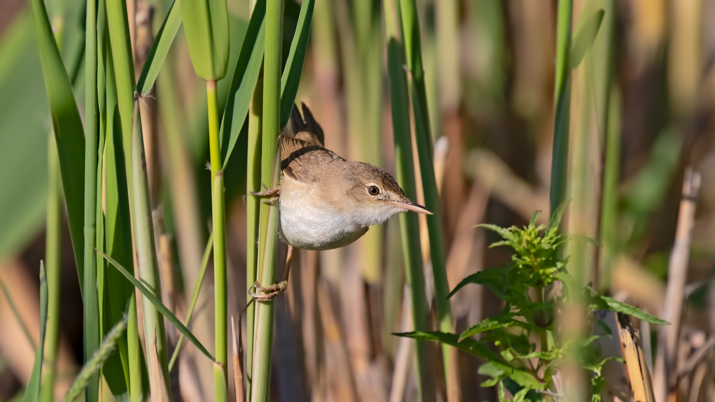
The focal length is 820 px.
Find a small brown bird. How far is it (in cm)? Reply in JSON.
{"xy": [330, 192], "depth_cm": 35.4}
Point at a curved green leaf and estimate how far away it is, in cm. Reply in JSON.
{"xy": [477, 353], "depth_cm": 29.1}
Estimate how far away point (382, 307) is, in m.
0.415
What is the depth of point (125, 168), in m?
0.269
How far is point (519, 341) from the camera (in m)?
0.291
